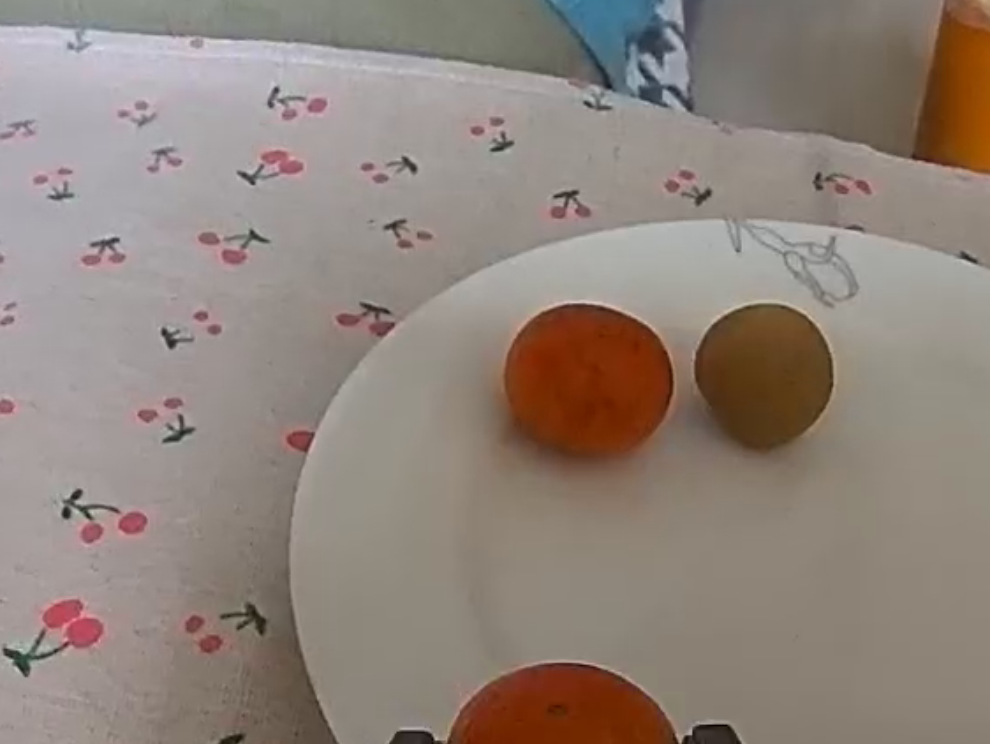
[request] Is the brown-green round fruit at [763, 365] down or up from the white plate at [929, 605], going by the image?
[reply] Up.
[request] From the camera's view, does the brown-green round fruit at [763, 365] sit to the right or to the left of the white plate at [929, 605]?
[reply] Left.
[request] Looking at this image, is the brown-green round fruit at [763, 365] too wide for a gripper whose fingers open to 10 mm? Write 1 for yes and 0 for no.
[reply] 1
